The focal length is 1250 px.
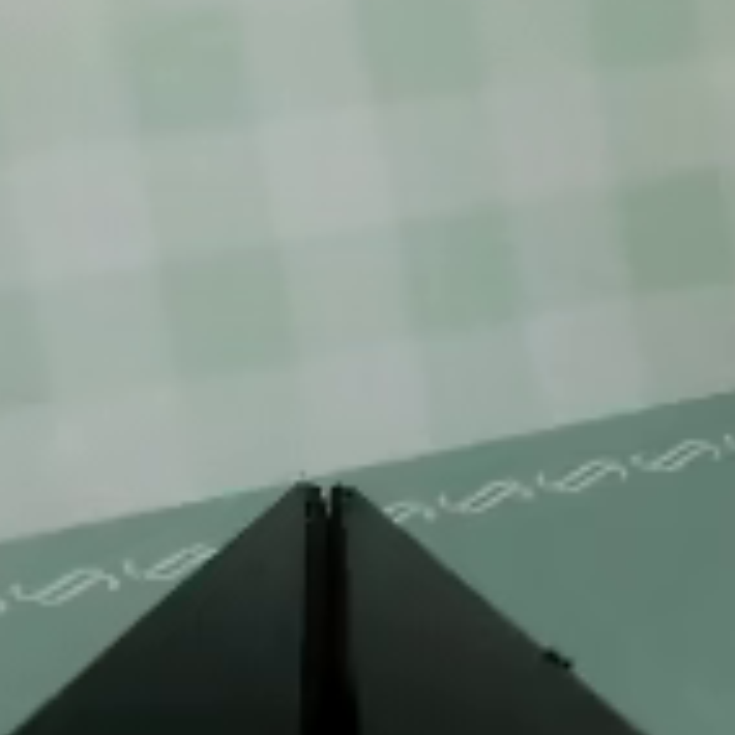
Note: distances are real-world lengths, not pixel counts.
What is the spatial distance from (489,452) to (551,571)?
0.05 meters

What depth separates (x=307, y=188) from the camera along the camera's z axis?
1.315ft

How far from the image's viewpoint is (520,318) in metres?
0.42

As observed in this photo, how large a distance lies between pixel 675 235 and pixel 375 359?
114 mm

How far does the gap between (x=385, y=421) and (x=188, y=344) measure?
0.07 meters

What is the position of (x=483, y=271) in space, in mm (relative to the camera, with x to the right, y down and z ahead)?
(39, -32, 415)

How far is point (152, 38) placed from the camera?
388 millimetres

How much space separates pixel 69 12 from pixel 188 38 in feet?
0.12

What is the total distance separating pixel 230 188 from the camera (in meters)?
0.40

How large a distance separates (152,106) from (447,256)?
10.7cm

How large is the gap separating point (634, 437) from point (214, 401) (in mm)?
144

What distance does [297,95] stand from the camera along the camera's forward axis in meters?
0.40

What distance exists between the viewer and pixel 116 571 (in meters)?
0.39

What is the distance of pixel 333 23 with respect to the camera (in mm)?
401

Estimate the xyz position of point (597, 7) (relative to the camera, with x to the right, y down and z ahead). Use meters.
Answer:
(0.078, -0.122, 0.420)

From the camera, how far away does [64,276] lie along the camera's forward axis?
386 millimetres

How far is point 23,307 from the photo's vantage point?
0.38 m

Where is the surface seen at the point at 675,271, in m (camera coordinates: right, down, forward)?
(0.106, -0.033, 0.429)
